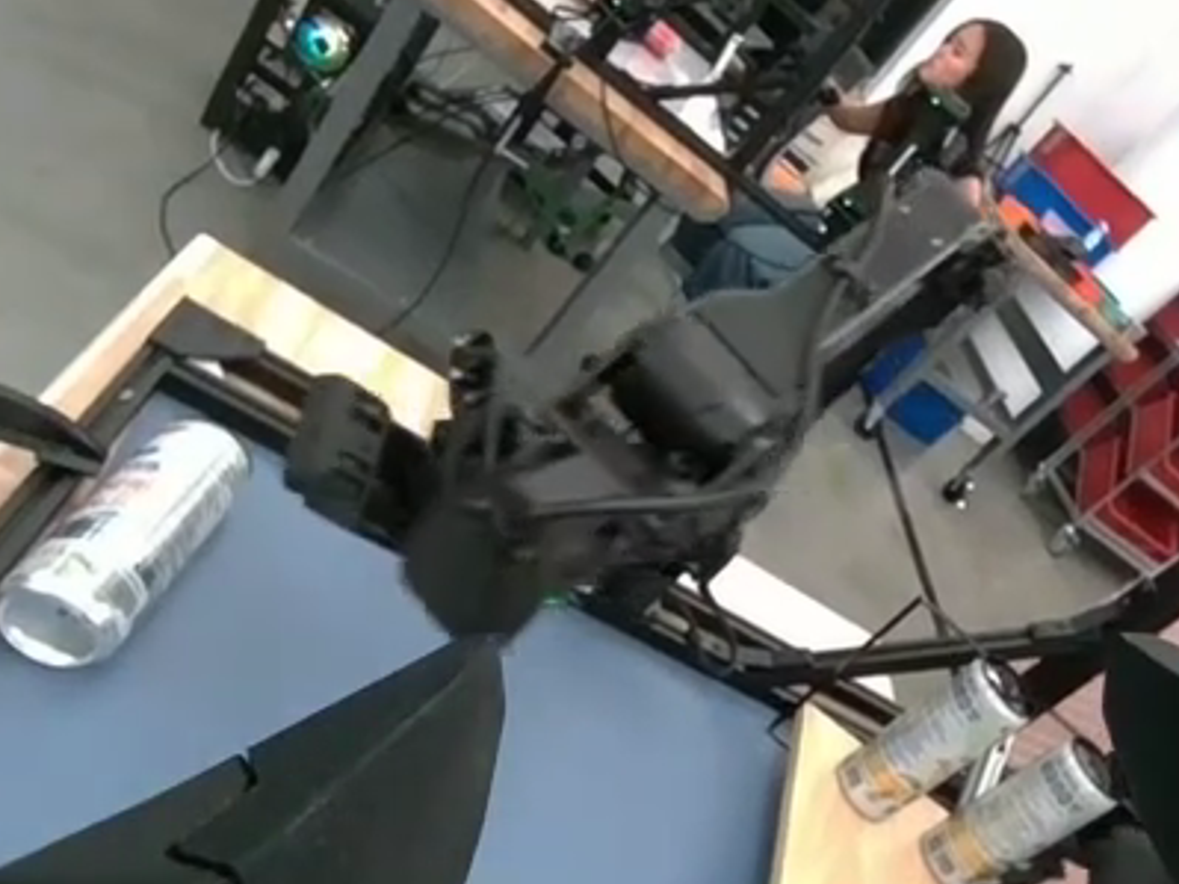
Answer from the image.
Prompt: Which side of the white can at (949,728) needs a block so the silver can at (101,566) can't slide sideways into it, right or left, from the camera's view?
Response: Left

Prompt: Putting the silver can at (101,566) and the white can at (949,728) in a lunchbox without changing their sideways order in the image, on which side does the white can at (949,728) end up: left or right?
Response: Right

Prompt: In standard image coordinates, where y grows downward, which of the silver can at (101,566) or the white can at (949,728) has the larger y value?
Response: The white can

